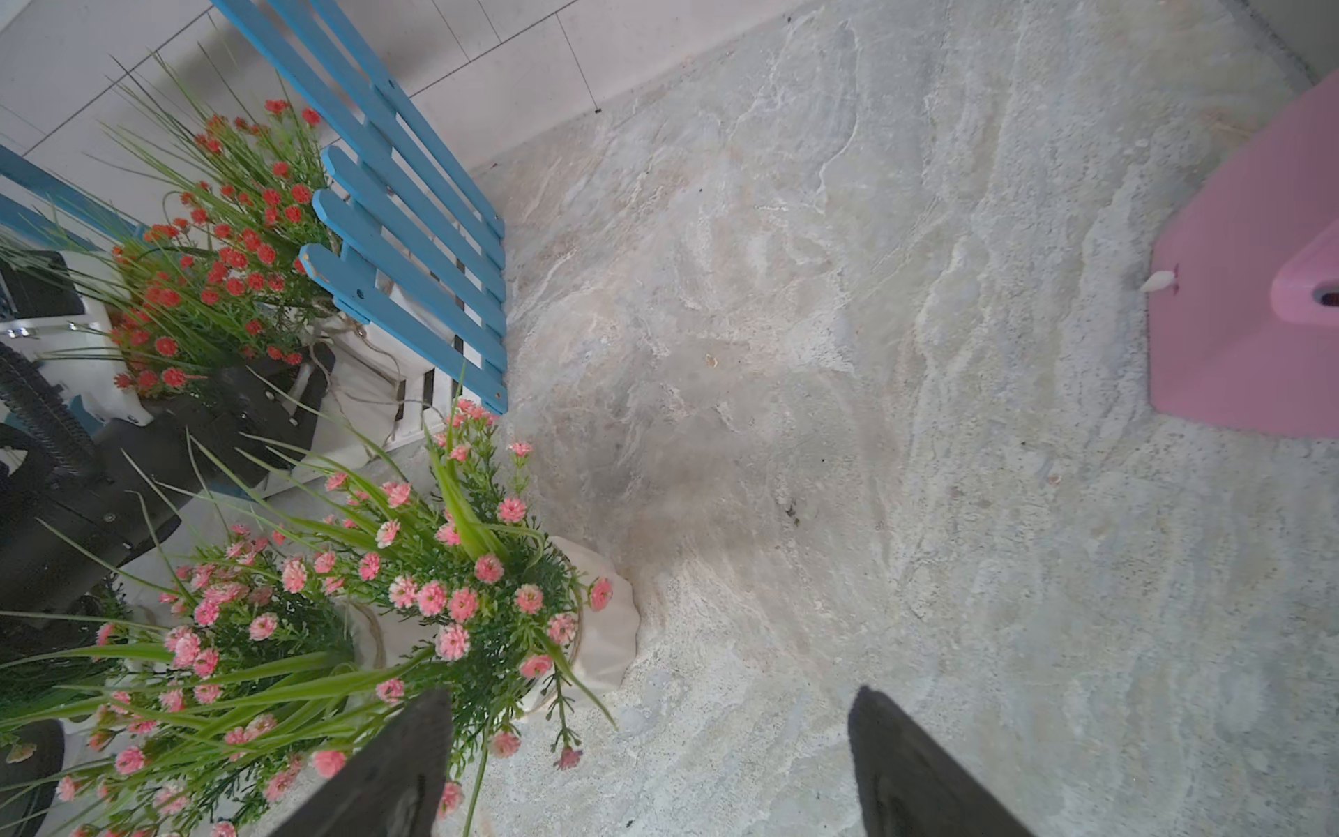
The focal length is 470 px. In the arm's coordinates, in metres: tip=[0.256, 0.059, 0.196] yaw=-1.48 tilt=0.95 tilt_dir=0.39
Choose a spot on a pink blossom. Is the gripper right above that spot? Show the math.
Pink blossom: at (485, 568)
Where the gripper would land: (780, 686)
Gap right in the picture ≈ -0.083 m
Gap up in the picture ≈ 0.038 m
Picture right, in the arm's axes = (cos(yaw), sin(yaw)) = (cos(-1.48), sin(-1.48)) = (0.091, -0.996)
Picture up, in the arm's axes = (-sin(yaw), cos(yaw)) = (0.996, 0.091)
Move = gap right × picture right + gap up × picture up = -0.083 × (0.091, -0.996) + 0.038 × (0.996, 0.091) = (0.030, 0.086) m
Goal = tip + move = (0.256, 0.059) + (0.030, 0.086) = (0.286, 0.145) m
Distance to move = √(0.030² + 0.086²) = 0.091 m
Lined up (within 0.02 m)? 0.091 ≥ 0.02, so no
